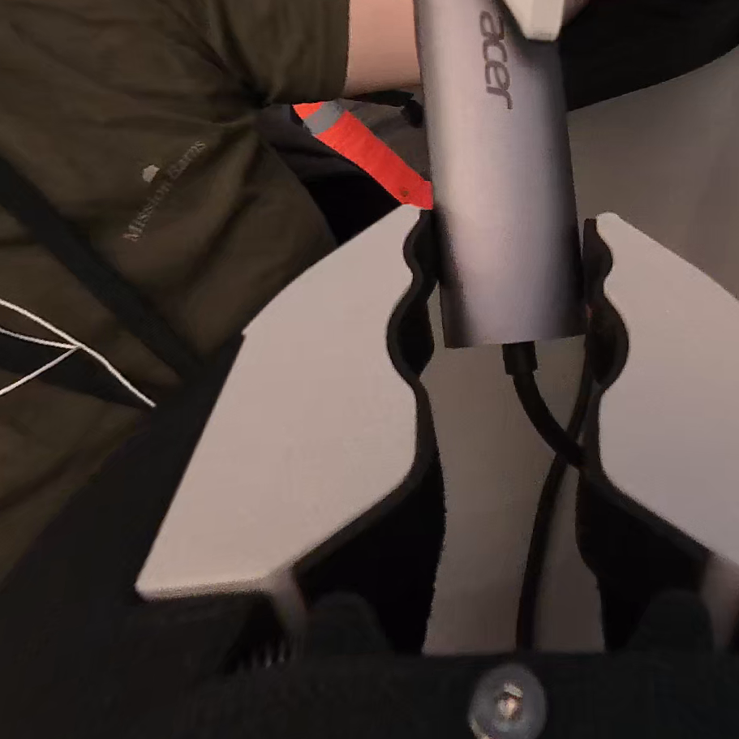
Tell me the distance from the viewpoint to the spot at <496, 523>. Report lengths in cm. 23
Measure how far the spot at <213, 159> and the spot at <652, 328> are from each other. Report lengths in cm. 35
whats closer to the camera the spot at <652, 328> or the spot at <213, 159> spot at <652, 328>
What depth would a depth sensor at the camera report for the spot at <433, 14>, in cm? 12
